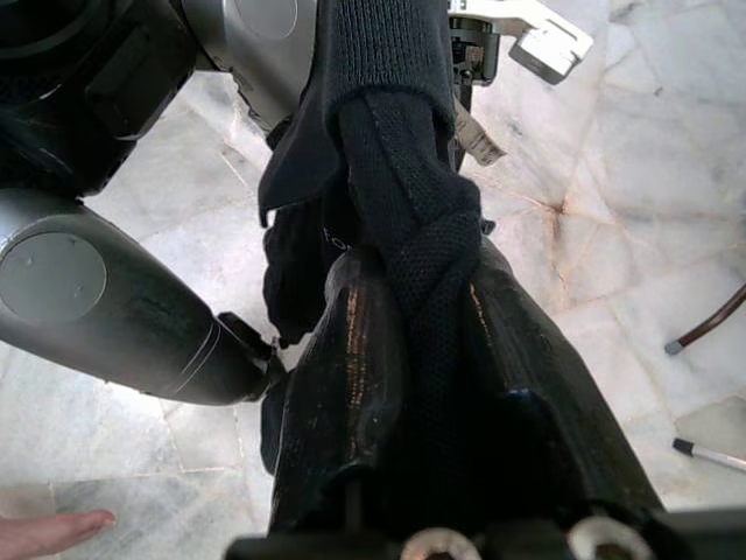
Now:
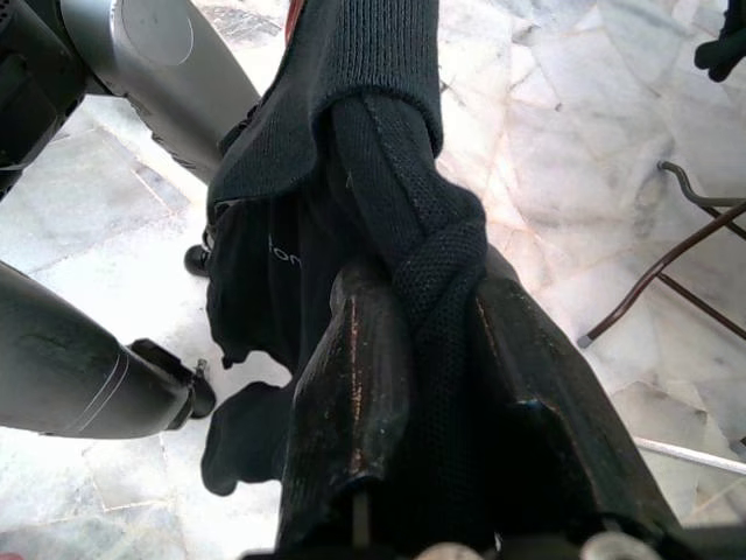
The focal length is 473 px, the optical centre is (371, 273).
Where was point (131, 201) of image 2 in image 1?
[216, 181]
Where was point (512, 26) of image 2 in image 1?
[610, 3]
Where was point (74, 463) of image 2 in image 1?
[157, 424]
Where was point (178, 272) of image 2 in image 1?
[257, 250]
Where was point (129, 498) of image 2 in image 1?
[204, 463]
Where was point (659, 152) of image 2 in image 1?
out of view
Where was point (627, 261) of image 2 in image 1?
[730, 263]
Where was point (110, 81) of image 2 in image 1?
[217, 55]
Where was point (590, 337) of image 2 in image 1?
[681, 344]
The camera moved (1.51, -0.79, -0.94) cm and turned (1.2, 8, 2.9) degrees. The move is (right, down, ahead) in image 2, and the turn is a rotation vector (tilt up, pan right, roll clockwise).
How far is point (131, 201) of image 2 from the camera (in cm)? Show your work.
Same point in image 1: (216, 181)
Lens distortion: small
With the camera's turn undone = (216, 181) rotated by (-1.2, -8, -2.9) degrees = (135, 196)
Parallax in y = 196 - 201 = -5 px, too small to triangulate
Depth by eye ≈ 91.3 cm
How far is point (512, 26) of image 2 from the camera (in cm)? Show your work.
Same point in image 1: (610, 3)
Lens distortion: small
With the camera's turn undone = (610, 3) rotated by (-1.2, -8, -2.9) degrees = (517, 21)
Parallax in x = 517 - 512 = 5 px, too small to triangulate
Depth by eye ≈ 128.6 cm
